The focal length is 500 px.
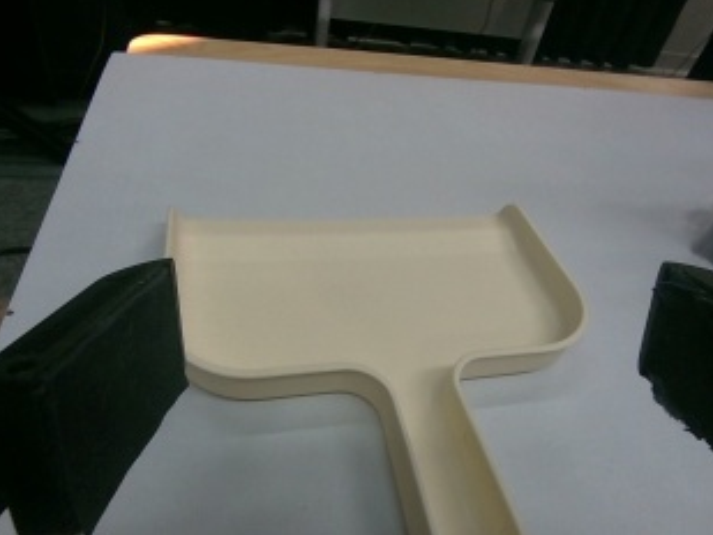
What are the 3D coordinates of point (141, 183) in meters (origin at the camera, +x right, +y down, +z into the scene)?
(-0.110, -0.043, 0.257)

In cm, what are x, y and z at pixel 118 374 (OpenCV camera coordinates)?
(-3.4, 1.5, 7.1)

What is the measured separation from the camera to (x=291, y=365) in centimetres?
19.0

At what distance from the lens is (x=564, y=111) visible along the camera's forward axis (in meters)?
0.405

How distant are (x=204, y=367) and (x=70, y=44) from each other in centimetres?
132.4

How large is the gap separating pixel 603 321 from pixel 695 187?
0.605ft

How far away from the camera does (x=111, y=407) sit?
2.76 inches

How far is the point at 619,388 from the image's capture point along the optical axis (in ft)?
0.675

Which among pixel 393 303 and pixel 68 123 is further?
pixel 68 123

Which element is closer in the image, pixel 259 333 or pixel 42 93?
pixel 259 333

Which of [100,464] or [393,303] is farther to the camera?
[393,303]

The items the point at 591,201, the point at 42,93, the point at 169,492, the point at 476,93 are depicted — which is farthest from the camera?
the point at 42,93

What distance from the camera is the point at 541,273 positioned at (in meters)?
0.242

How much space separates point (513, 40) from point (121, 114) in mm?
1742

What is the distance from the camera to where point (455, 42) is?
1.839 m

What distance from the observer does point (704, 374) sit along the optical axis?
7.4cm

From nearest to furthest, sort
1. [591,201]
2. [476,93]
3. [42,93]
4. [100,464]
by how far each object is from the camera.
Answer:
[100,464], [591,201], [476,93], [42,93]

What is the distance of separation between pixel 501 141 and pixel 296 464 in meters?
0.270

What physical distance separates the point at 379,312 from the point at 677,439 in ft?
0.415

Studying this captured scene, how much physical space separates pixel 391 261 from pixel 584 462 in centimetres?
11.6

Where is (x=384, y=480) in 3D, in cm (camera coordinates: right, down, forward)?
(0.9, 7.1, 16.5)

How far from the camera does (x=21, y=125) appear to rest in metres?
1.139

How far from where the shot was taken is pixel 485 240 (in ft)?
0.868
